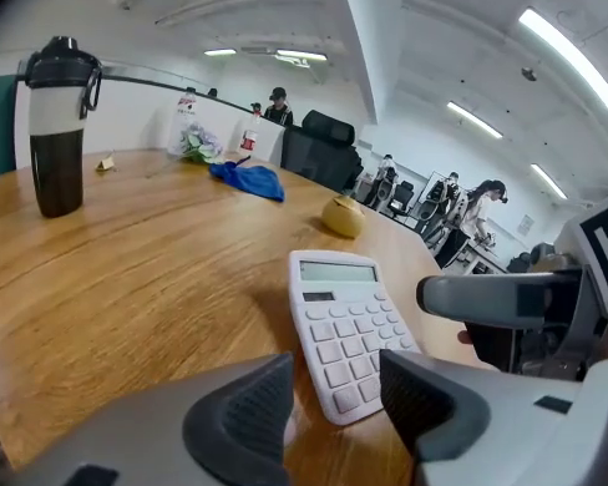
From the camera, how far is the spot at (373, 116)? Round it. Tell me briefly.
3.50m, roughly.
From the spot at (373, 111), how far is the spot at (194, 153)? Round it. Tell me briefly.
Somewhere around 3.98m.
Give me the depth of the spot at (485, 300). Round it. Tell me briefly.
The spot at (485, 300) sits about 0.07m away.
